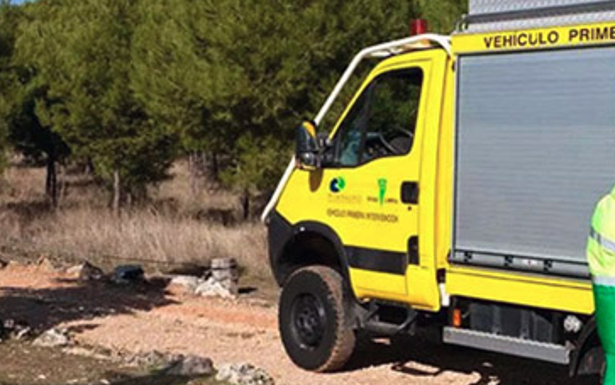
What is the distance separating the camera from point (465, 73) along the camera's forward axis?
8.98m

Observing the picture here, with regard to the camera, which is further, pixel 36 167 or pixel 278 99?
pixel 36 167

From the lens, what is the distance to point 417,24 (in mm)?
9631

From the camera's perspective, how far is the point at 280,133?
20.1m

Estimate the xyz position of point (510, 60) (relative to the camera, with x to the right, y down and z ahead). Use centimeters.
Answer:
(149, -97, 860)

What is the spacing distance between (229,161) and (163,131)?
2.12 m

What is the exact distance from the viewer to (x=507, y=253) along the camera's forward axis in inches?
337

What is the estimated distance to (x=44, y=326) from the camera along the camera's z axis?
12.9 metres

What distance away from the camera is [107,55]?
26.6m

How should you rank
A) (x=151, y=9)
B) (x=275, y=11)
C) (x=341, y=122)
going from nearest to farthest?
1. (x=341, y=122)
2. (x=275, y=11)
3. (x=151, y=9)

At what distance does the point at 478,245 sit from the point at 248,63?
36.5 ft

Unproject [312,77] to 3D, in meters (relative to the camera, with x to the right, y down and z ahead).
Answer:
(0.09, -1.87, 19.31)

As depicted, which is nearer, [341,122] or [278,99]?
[341,122]

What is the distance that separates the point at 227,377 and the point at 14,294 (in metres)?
6.59

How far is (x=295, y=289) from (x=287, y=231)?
532mm

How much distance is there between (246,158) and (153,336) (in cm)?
791

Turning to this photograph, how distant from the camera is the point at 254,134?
20.2m

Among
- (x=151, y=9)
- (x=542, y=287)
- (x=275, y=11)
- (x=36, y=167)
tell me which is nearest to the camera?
(x=542, y=287)

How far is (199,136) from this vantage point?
68.3 feet

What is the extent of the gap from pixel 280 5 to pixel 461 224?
1095 centimetres

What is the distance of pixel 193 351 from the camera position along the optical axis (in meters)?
11.5

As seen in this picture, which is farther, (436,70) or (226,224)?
(226,224)

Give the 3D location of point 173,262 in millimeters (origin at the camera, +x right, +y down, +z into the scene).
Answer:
(-2072, 1074, 18857)
